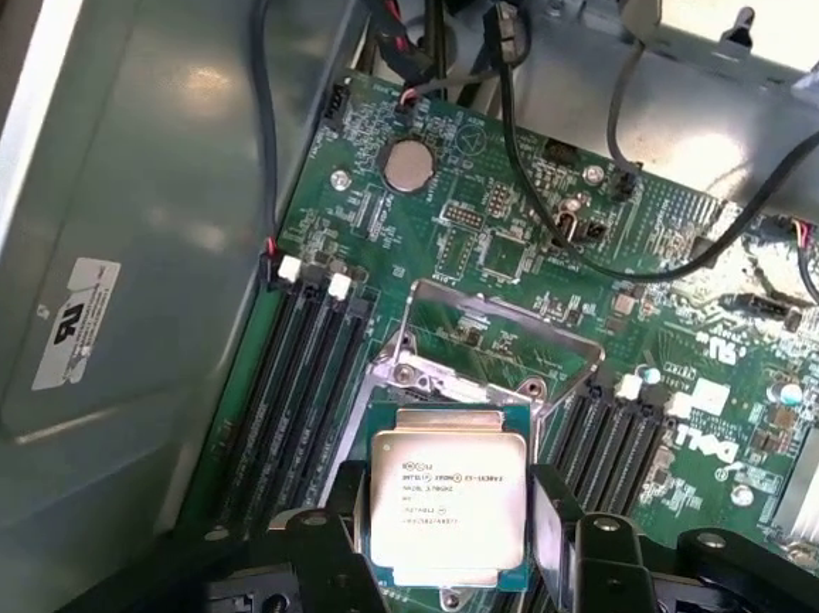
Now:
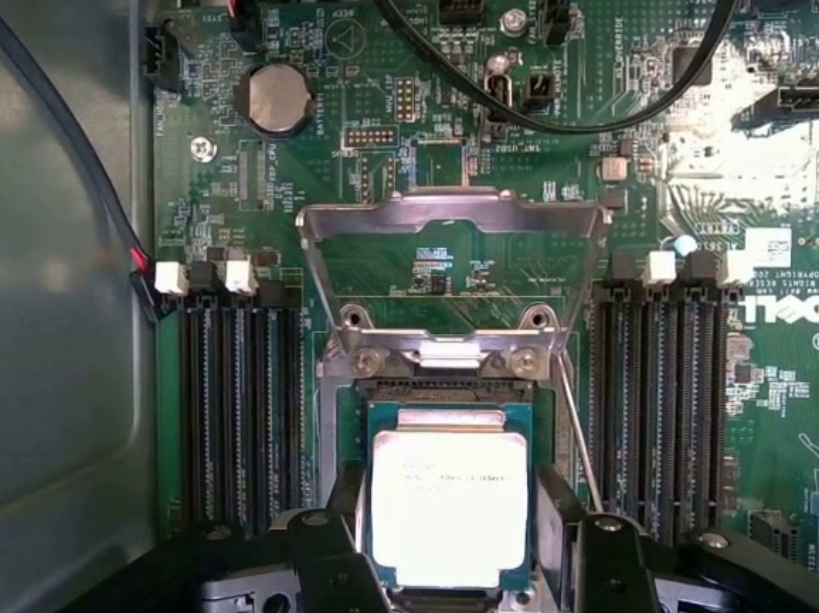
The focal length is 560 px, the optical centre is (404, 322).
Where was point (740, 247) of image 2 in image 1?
[690, 390]
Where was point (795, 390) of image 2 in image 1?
[691, 501]
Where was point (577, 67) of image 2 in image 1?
[626, 222]
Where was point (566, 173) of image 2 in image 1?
[590, 293]
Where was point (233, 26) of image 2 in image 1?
[395, 103]
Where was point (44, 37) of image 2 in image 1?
[279, 90]
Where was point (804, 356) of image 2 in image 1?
[706, 480]
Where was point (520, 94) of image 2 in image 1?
[579, 227]
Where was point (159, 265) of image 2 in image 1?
[286, 257]
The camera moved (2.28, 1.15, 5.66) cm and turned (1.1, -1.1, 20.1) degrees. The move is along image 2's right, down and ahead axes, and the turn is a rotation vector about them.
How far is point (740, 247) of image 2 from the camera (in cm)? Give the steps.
In image 1: (690, 390)
Lens distortion: small
Corrected for the turn = (690, 390) rotated by (-1.1, 1.1, -20.1) degrees = (712, 296)
Shift in y = 296 - 247 = 49 px
Pixels from centre = 296 - 322 = -26 px
Depth = (focal length * move down - pixels from centre * move ahead) / shift = (560 * 1.15 - (-26) * 5.66) / 49 = (644 - (-147.16)) / 49 = 791.16 / 49 = 16.1 cm
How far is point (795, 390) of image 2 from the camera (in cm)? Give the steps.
In image 1: (691, 501)
Lens distortion: small
Corrected for the turn = (691, 501) rotated by (-1.1, 1.1, -20.1) degrees = (753, 401)
Shift in x = 753 - 795 = -42 px
Pixels from centre = 753 - 404 = 349 px
Depth = (focal length * move right - pixels from centre * move ahead) / shift = (560 * 2.28 - 349 * 5.66) / (-42) = (1276.8 - 1975.34) / (-42) = -698.54 / (-42) = 16.6 cm
